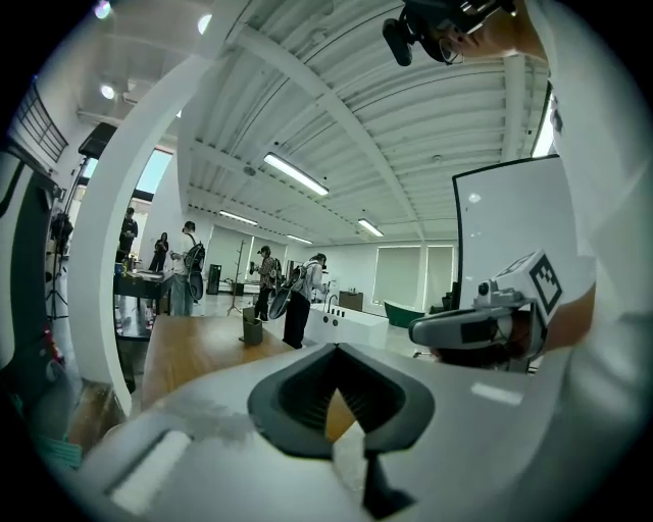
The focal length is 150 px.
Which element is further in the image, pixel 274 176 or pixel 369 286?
pixel 369 286

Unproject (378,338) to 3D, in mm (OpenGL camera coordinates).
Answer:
(701, -1095, -2076)

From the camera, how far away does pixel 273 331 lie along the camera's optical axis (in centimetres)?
270.6

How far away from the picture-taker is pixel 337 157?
2033mm

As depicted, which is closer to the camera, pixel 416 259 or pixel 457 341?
pixel 457 341

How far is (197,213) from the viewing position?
3910 millimetres

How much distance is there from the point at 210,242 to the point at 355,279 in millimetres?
4902

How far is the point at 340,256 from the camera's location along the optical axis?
521.3 centimetres

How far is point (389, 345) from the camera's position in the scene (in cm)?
260.1

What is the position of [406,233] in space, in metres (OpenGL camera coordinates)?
(2.335, 0.932, -4.386)

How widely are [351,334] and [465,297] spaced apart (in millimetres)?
1746

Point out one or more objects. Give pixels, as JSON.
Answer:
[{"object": "tabletop", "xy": [193, 348]}]

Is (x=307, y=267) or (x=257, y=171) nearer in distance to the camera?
(x=307, y=267)

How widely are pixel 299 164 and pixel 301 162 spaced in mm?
64

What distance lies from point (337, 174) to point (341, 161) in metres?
0.32

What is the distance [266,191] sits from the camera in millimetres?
3150

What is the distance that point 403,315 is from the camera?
12.522 feet

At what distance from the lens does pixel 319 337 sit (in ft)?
7.91
